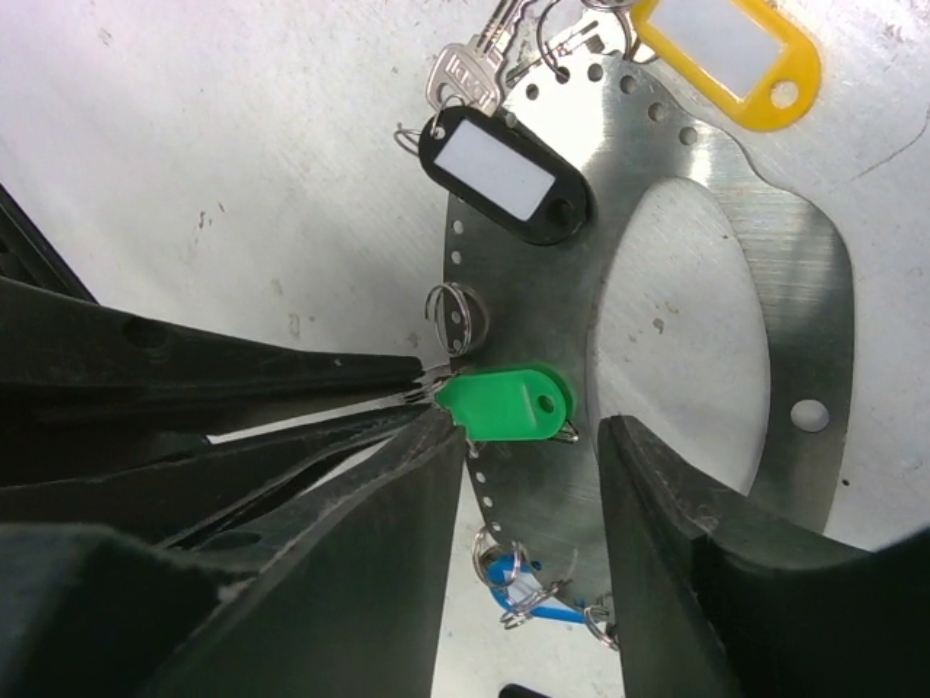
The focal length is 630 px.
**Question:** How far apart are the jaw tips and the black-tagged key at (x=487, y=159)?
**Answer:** Approximately 70 mm.

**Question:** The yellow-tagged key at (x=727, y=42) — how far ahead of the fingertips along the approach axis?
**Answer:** Approximately 62 mm.

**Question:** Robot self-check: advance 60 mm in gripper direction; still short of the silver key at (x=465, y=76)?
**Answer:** Yes.

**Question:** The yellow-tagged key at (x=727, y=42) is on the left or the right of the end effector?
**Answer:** Right.

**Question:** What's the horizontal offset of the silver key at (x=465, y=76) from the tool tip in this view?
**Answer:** Left by 18 mm.

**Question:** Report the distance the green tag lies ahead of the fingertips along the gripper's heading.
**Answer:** Approximately 29 mm.

